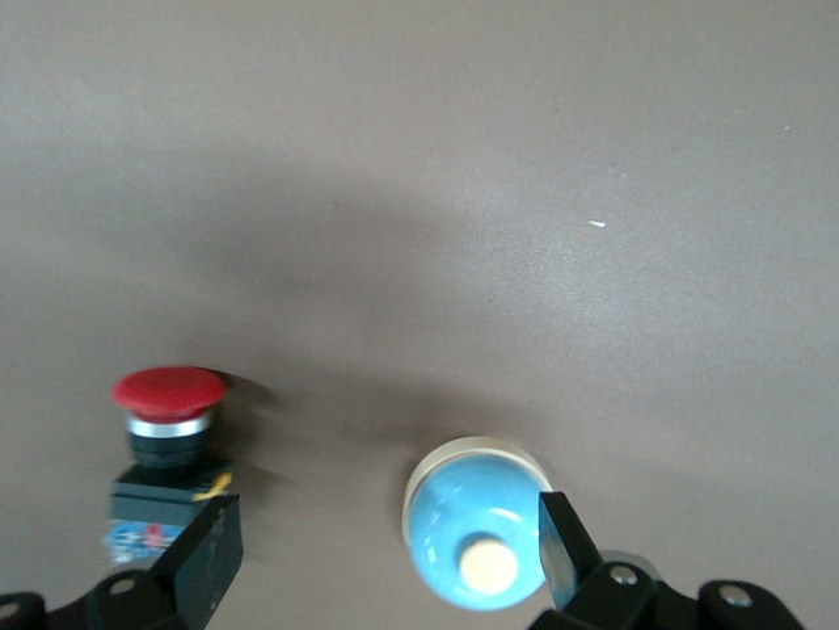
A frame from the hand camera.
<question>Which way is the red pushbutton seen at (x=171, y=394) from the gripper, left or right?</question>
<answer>left</answer>
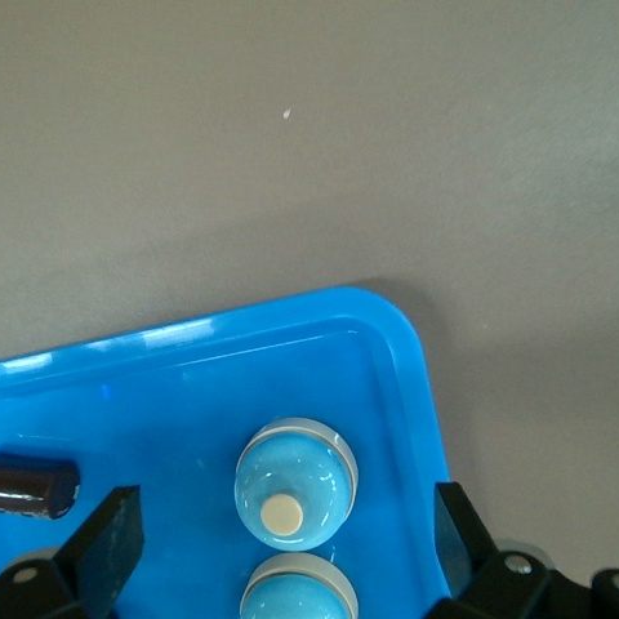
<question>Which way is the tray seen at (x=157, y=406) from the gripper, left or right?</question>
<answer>left</answer>
